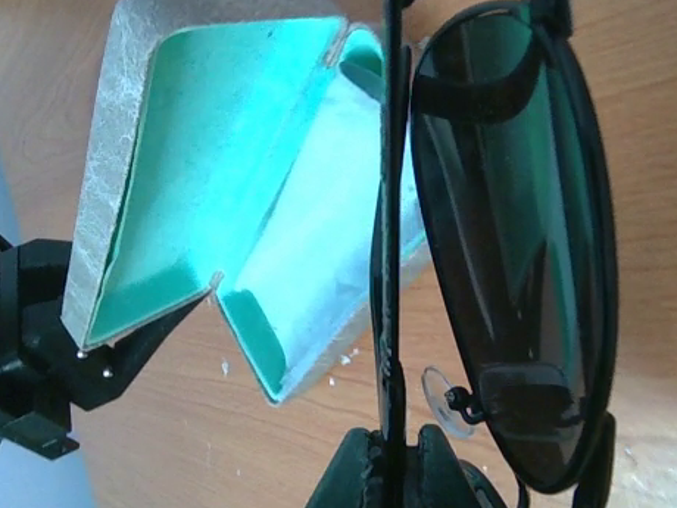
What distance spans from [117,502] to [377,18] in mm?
601

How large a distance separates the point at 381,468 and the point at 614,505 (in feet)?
0.38

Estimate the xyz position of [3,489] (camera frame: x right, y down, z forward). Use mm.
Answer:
(-389, 275, 699)

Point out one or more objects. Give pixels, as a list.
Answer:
- sunglasses [504,196]
- open case [196,152]

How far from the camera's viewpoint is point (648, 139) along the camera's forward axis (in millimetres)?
128

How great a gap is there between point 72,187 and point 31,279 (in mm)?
216

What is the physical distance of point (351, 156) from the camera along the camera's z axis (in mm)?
197

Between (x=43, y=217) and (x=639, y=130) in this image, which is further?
(x=43, y=217)

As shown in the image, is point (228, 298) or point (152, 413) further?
point (152, 413)

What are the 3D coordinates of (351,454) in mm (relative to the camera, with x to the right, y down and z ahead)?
(2, 28, 81)

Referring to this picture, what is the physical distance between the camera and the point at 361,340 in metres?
0.23

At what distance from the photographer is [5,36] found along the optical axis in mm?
527

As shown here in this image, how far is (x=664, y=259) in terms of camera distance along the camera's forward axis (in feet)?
0.43

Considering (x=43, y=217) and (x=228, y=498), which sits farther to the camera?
(x=43, y=217)

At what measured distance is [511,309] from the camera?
99 mm

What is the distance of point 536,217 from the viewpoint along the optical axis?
8.9 centimetres

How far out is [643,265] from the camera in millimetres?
135
